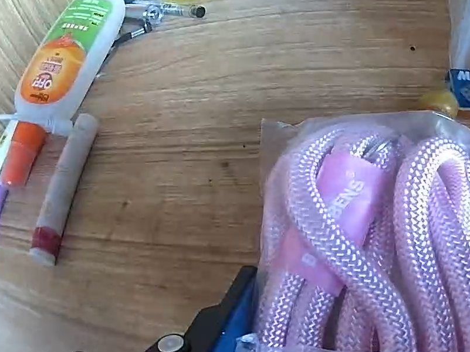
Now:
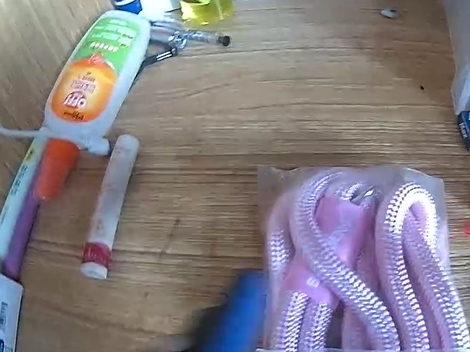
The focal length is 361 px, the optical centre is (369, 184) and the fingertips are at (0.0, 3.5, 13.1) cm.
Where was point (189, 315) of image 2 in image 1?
[126, 307]
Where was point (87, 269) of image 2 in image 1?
[33, 255]
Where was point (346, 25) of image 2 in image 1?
out of view
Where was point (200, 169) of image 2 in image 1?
[153, 147]
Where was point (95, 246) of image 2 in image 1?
[42, 230]
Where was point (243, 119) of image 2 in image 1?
[206, 91]
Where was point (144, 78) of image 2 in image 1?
[115, 56]
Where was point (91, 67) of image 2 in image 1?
[59, 47]
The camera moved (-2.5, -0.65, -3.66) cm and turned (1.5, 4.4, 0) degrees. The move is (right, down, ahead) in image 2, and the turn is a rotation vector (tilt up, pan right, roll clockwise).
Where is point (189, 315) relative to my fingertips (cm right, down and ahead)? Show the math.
Same point in image 1: (126, 307)
Lens distortion: too large to triangulate
Depth ≈ 14.3 cm
Right of the camera ≈ -8.3 cm
Down from the camera ≈ 6.0 cm
From the fingertips = (right, down, depth) − fingertips = (-8.3, 6.0, 14.3) − (0.0, 3.5, 13.1) = (-8.3, 2.5, 1.2) cm
Would closing now pinch that exact spot? no
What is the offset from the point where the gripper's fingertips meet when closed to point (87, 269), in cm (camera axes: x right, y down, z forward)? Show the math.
Same point in image 1: (33, 255)
Lens distortion: too large to triangulate
Depth ≈ 13.6 cm
Right of the camera ≈ -14.2 cm
Down from the camera ≈ 4.3 cm
From the fingertips = (right, down, depth) − fingertips = (-14.2, 4.3, 13.6) − (0.0, 3.5, 13.1) = (-14.2, 0.8, 0.5) cm
Would closing now pinch that exact spot? no
